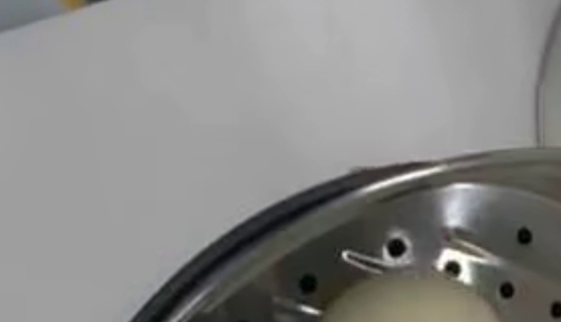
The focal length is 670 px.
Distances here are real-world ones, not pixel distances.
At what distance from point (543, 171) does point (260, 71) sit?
0.237 meters

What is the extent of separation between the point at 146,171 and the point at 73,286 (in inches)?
2.84

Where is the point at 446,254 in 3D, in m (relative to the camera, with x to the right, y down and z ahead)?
(0.063, 0.035, 0.245)

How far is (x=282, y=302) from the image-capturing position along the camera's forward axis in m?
0.234

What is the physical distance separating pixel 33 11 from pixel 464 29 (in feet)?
2.082

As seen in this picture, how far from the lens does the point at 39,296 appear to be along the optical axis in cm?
36.6

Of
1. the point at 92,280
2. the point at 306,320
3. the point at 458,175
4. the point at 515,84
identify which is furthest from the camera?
the point at 515,84

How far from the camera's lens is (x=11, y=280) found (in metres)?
0.365

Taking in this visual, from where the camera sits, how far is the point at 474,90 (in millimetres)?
414

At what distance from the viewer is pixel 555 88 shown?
16.60 inches

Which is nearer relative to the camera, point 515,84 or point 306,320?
point 306,320

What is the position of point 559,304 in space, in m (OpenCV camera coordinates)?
(0.114, 0.058, 0.254)

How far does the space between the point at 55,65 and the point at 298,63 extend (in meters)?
0.129

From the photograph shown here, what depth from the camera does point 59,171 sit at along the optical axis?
37.4cm

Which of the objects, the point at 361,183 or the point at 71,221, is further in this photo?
the point at 71,221

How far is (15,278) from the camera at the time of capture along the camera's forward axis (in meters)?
0.365

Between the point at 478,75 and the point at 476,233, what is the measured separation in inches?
7.60

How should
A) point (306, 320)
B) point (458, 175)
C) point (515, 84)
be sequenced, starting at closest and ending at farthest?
1. point (458, 175)
2. point (306, 320)
3. point (515, 84)

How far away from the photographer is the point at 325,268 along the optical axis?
0.237 metres

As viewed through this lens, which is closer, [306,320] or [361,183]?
[361,183]

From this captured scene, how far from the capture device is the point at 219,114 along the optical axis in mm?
389

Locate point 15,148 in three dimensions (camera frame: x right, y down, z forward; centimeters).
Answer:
(-13.4, -0.5, 37.2)

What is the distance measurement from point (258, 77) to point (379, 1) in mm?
88
